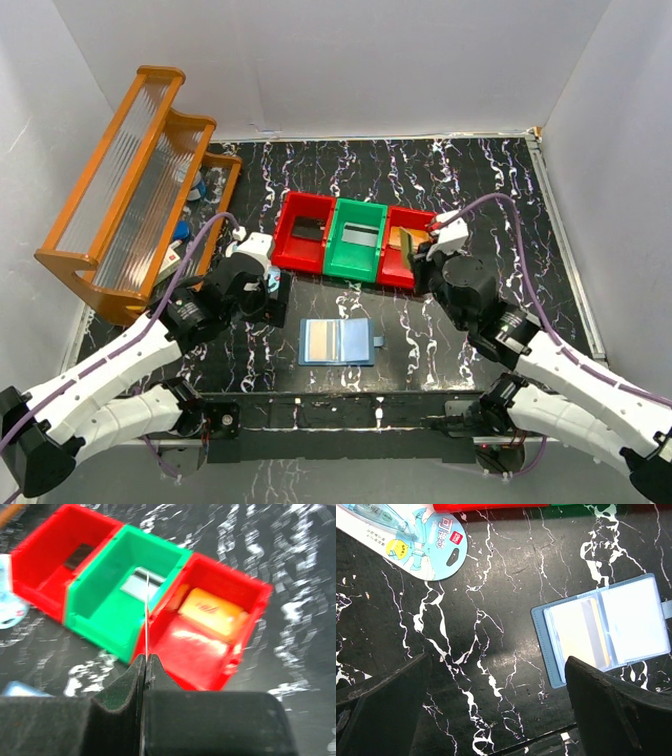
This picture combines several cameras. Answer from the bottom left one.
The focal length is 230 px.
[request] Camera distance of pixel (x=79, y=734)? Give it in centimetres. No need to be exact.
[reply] 3 centimetres
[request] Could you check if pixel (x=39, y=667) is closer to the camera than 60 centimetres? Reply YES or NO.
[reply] YES
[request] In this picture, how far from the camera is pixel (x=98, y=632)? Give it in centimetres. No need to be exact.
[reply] 32 centimetres
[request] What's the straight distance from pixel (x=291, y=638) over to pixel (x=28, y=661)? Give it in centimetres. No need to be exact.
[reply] 41 centimetres
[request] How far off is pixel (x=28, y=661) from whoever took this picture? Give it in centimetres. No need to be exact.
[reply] 35 centimetres
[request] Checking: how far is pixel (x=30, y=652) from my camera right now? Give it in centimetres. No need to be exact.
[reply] 35 centimetres
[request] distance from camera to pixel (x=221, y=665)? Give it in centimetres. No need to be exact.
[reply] 34 centimetres
